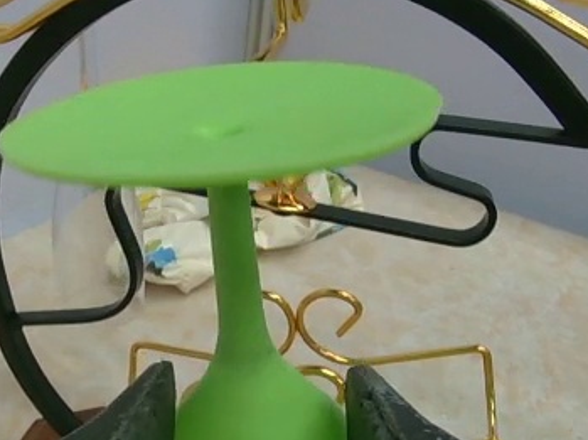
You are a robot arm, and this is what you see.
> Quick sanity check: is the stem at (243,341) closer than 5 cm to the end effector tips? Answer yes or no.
Yes
